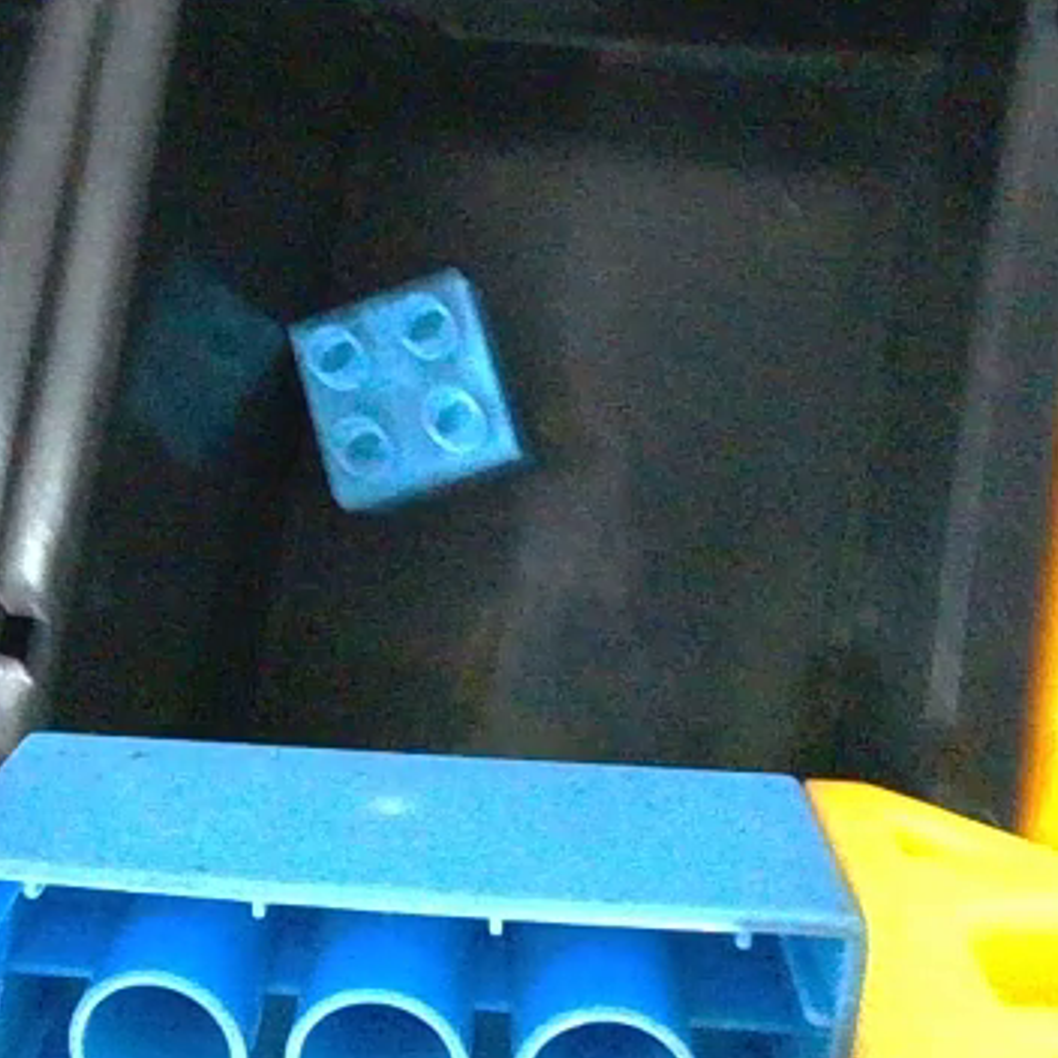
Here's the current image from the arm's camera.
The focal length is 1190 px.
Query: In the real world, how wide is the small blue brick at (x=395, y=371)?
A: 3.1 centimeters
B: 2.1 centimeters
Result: A
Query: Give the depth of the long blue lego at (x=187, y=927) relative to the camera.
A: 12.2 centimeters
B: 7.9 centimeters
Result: B
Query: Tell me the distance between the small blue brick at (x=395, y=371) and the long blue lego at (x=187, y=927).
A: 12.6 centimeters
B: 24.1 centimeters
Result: A
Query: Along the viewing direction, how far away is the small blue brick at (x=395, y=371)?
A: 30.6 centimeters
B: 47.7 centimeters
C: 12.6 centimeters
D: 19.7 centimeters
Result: D
